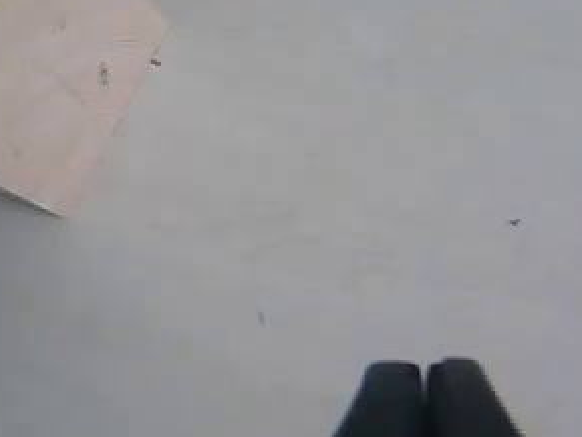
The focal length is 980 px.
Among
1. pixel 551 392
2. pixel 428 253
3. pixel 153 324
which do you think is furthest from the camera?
pixel 153 324

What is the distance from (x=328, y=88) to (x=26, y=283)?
122 mm

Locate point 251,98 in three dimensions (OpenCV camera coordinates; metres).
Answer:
(-0.014, -0.042, 0.342)

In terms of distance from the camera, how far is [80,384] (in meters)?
0.333

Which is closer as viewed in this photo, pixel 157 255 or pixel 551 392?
pixel 551 392

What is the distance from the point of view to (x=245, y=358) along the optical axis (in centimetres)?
31.8

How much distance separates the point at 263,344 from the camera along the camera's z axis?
31.8 centimetres

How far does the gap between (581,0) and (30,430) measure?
0.747ft

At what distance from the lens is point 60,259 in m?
0.347

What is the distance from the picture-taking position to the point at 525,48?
0.317 meters

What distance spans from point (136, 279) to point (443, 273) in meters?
0.104

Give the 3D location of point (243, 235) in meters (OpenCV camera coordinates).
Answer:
(-0.016, 0.005, 0.329)

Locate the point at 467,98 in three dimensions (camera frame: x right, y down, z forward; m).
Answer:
(0.058, -0.040, 0.318)

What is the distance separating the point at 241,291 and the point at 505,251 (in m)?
0.087

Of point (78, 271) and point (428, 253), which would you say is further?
point (78, 271)

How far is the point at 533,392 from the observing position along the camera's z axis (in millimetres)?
289

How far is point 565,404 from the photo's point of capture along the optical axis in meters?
0.285

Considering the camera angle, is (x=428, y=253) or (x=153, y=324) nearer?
(x=428, y=253)

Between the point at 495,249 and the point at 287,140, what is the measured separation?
81 millimetres

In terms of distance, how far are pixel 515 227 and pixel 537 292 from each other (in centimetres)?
2.2

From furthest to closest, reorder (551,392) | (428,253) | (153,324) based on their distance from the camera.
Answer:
(153,324)
(428,253)
(551,392)

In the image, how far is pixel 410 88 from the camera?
325 millimetres

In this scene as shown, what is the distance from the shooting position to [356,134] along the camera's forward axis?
0.327 m
